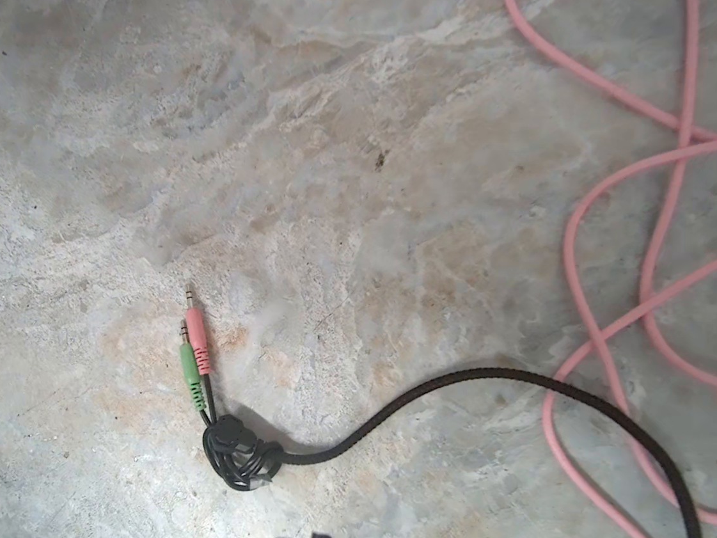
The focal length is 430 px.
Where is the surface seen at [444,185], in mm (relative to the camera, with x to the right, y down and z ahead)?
(40, -37, 225)

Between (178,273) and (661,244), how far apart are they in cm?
23.4

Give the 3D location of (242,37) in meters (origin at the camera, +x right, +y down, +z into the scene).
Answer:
(-0.069, -0.122, 0.254)

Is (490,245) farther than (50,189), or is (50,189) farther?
(50,189)

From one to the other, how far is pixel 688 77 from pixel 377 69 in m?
0.136

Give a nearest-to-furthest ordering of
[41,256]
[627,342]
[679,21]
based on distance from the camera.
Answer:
1. [627,342]
2. [679,21]
3. [41,256]

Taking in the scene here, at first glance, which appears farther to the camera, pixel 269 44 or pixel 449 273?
pixel 269 44

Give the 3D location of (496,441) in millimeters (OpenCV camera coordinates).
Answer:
(62, 75, 202)

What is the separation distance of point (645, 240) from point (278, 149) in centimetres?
17.9

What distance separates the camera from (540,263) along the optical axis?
21.4cm

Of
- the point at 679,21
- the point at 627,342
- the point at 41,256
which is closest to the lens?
the point at 627,342

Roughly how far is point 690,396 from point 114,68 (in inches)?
13.41

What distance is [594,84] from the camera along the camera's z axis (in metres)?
0.223

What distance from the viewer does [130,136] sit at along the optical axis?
253 millimetres

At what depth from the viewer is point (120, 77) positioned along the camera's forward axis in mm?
260

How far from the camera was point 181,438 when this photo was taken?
218 mm

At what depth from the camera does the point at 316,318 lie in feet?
0.724

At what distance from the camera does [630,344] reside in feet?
0.668

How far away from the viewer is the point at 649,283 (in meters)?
0.205

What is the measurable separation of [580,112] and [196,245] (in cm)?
20.1

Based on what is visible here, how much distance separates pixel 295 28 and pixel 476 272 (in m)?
0.159

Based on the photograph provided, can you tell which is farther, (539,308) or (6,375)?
(6,375)

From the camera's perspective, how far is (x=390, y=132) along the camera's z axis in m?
0.233
